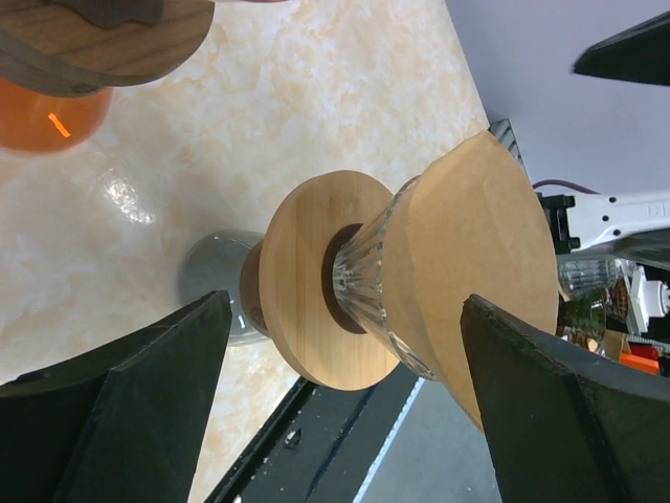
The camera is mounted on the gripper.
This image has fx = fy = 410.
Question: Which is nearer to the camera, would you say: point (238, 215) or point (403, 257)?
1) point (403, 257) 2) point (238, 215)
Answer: 1)

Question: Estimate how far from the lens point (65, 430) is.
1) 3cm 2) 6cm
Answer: 2)

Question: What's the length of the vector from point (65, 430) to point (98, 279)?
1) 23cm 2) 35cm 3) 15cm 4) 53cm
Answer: 1)

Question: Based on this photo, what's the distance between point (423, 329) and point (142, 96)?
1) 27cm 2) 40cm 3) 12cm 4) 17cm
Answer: 1)

